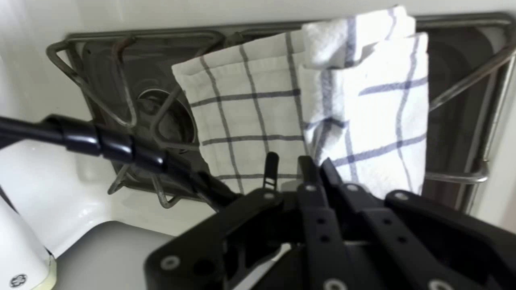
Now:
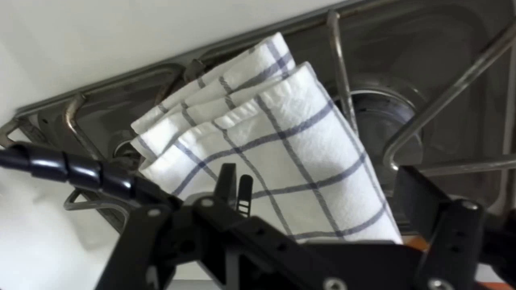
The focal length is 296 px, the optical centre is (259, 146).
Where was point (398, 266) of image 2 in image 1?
on the gripper
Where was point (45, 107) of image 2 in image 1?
[96, 38]
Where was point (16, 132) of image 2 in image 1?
[63, 53]
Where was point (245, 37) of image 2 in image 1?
[281, 26]
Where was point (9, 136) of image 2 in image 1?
[57, 53]
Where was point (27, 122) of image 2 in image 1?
[73, 48]
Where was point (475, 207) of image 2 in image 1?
on the gripper
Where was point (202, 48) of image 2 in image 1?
[245, 25]
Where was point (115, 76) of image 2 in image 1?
[165, 28]
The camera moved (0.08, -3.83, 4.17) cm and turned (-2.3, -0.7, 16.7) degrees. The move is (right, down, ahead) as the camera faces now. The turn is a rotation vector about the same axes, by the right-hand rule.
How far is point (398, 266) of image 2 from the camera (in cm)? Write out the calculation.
Same point in image 1: it moves with the camera, so can't triangulate
Estimated depth ≈ 8.6 cm
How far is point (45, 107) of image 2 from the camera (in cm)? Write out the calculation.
Same point in image 1: (96, 38)
Lens distortion: small
Without the rotation = (96, 38) rotated by (2.3, 0.7, -16.7) degrees = (73, 77)
Shift in y = 77 - 107 = -30 px
Pixels from centre = 77 - 146 = -69 px
Depth = (focal length × move down - pixels from centre × move ahead) / shift = (296 × (-3.83) - (-69) × 4.17) / (-30) = (-1133.68 - (-287.73)) / (-30) = -845.95 / (-30) = 28.2 cm
